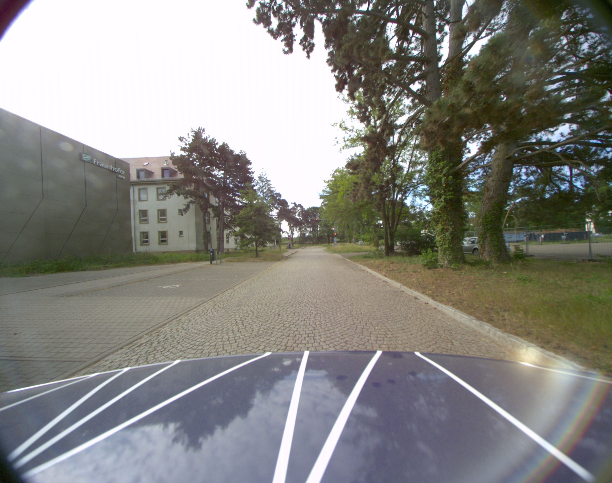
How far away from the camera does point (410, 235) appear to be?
15.8 m

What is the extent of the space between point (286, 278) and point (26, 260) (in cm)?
1714

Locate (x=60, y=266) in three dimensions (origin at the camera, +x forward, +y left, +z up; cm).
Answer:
(1340, 1536, -143)

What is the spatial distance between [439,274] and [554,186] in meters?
8.28

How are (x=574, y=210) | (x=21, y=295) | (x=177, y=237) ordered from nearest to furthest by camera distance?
(x=21, y=295)
(x=574, y=210)
(x=177, y=237)

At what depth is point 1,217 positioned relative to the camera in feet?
41.4

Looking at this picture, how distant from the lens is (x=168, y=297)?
7.63 m

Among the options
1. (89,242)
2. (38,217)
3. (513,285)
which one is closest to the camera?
(513,285)

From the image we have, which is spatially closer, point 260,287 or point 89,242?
point 260,287

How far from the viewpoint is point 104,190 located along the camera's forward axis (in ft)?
62.0

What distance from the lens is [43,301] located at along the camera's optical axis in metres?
7.12

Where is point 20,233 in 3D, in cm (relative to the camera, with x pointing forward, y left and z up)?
(1343, 1789, 66)

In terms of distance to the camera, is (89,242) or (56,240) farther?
(89,242)

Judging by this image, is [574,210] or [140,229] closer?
[574,210]

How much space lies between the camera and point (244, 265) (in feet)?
57.7

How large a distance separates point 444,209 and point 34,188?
2385cm

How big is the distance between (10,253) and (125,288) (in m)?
10.9

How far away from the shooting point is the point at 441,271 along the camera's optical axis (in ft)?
26.0

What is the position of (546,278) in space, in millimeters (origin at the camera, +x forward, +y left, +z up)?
(6368, -7074, -1014)

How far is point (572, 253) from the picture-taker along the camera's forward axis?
1626 cm

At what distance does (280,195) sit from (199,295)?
204 feet

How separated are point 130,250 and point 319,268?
65.5 ft

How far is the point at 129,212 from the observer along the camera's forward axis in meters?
21.4
